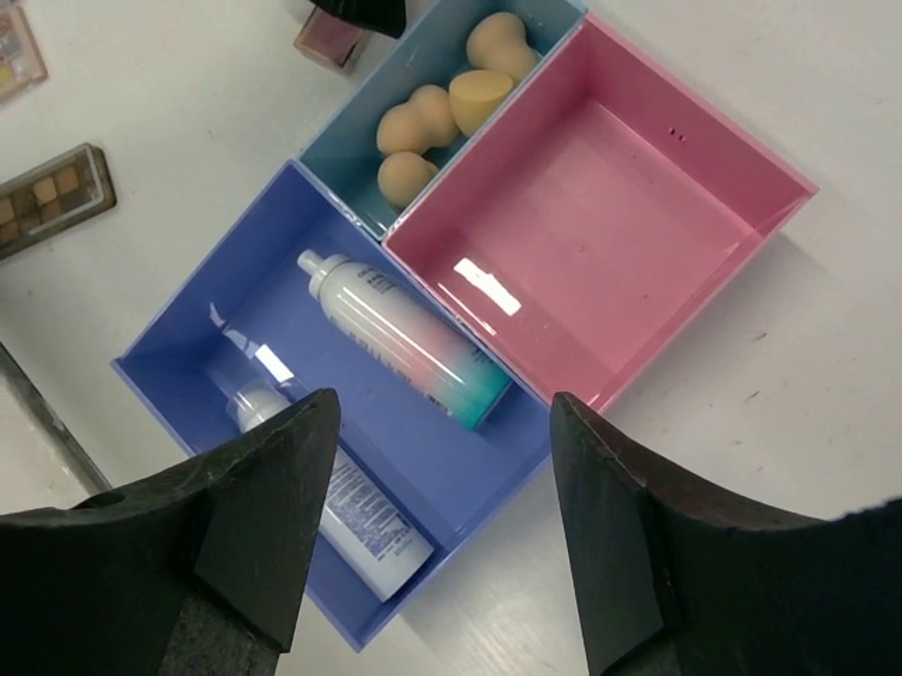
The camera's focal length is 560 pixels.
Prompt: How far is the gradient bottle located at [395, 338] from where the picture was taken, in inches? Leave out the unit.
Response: 12.9

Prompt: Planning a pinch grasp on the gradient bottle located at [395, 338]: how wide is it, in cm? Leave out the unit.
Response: 4.1

